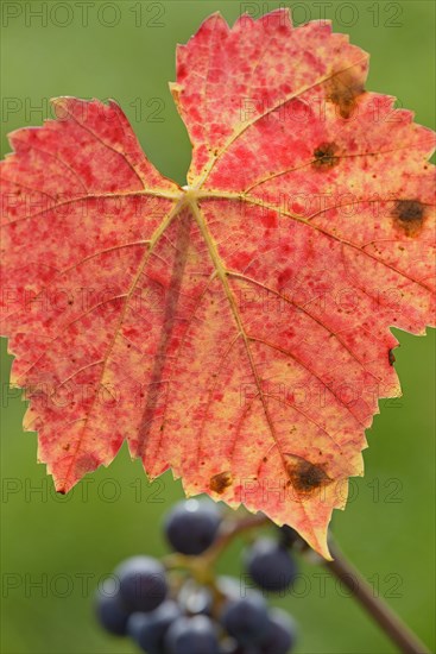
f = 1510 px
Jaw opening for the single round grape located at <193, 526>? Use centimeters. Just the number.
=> 1.4
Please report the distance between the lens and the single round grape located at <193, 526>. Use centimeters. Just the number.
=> 34.9
